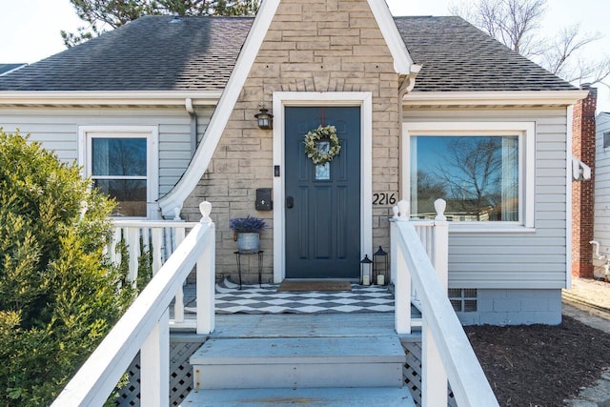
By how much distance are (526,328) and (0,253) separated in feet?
20.9

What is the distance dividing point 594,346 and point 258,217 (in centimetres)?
473

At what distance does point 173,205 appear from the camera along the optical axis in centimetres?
503

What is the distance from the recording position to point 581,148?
32.6 ft

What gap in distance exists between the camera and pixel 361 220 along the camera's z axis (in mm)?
5012

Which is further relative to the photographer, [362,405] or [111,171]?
[111,171]

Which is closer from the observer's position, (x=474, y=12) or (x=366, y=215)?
(x=366, y=215)

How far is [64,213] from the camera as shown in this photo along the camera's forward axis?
108 inches

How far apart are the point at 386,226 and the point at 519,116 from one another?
9.38ft

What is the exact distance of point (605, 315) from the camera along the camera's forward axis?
6.67m

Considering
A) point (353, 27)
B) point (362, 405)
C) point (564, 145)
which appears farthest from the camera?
point (564, 145)

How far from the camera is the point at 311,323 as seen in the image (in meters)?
3.37

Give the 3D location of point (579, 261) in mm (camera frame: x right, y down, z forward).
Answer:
(6839, 1446, 9898)

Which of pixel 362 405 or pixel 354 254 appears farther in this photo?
pixel 354 254

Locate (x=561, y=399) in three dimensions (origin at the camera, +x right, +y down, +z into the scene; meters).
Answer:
(2.52, 1.93, 3.91)

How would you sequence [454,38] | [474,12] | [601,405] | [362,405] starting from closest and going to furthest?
1. [362,405]
2. [601,405]
3. [454,38]
4. [474,12]

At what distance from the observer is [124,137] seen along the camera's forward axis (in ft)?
19.9

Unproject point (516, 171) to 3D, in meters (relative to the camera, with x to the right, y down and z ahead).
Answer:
(3.18, -0.49, 5.99)

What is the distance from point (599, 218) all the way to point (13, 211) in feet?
38.1

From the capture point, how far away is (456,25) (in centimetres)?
832

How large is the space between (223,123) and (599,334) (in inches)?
238

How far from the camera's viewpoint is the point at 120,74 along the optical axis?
642 cm

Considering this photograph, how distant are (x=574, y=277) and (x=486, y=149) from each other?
20.5ft
